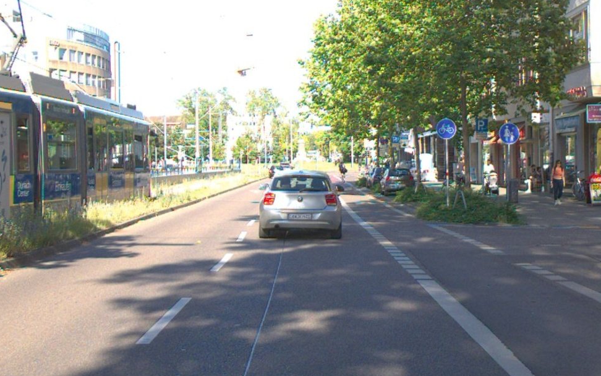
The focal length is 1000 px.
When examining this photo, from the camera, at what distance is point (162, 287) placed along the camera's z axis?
41.3 ft

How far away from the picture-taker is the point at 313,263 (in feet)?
52.1

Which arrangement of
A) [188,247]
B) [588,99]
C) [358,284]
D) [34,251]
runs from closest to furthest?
1. [358,284]
2. [34,251]
3. [188,247]
4. [588,99]

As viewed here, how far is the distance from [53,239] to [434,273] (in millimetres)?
6922

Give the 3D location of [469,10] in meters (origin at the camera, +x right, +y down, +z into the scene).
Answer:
(5.38, -5.40, 31.54)

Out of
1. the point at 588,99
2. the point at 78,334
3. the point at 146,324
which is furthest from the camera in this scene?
the point at 588,99

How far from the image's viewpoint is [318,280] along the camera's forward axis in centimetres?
1344

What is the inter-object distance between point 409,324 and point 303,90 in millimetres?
50280

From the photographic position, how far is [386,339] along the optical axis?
8.82 meters

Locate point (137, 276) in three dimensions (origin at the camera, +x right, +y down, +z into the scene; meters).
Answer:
(-2.27, 1.18, 14.04)

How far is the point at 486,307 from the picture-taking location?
1096 cm

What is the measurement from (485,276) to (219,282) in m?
3.83

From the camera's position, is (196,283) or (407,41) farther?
(407,41)

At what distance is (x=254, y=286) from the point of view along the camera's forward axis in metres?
12.7

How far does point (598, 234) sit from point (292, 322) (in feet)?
48.9

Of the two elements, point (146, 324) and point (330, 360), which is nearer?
point (330, 360)

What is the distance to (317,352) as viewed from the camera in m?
8.14

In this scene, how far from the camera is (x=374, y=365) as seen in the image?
25.2ft

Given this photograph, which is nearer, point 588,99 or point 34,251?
point 34,251

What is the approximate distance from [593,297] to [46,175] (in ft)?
49.3

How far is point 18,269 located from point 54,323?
17.5ft

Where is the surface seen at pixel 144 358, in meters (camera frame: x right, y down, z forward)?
(-1.21, 1.27, 7.83)

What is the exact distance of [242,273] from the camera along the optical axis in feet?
47.2
